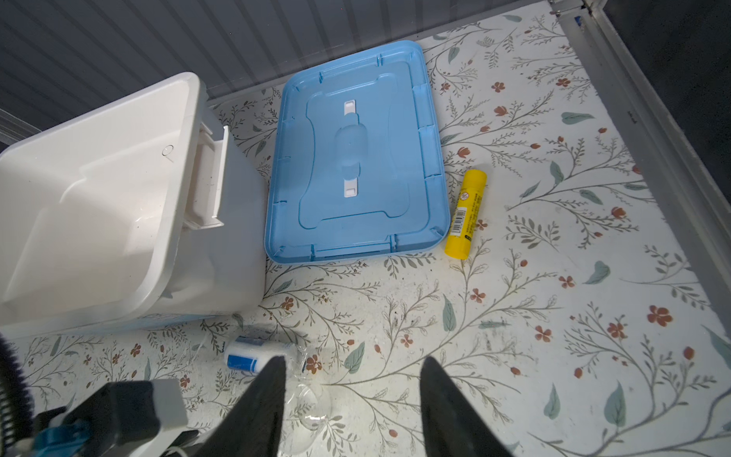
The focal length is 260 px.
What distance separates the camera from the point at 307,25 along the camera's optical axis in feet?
1.469

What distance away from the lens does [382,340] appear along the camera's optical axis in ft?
0.962

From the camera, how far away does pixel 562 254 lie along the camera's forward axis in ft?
0.918

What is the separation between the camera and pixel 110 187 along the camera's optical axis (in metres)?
0.385

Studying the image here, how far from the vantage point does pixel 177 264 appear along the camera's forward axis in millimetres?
208

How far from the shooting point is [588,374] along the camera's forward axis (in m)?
0.243

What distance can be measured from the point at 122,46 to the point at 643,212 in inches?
31.65

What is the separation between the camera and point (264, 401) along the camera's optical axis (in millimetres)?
72

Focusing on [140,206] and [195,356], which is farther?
[140,206]

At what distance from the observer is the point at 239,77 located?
0.524m

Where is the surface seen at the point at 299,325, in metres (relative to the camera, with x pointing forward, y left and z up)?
(0.322, 0.082, -0.111)

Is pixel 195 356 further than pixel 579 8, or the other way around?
pixel 579 8

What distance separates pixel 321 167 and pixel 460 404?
0.355m

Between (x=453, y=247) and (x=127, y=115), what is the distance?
401 mm

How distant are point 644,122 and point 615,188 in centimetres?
10.9

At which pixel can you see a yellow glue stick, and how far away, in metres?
(466,213), 0.293 metres

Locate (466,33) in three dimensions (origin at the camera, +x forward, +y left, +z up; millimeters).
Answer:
(417, -159, 291)
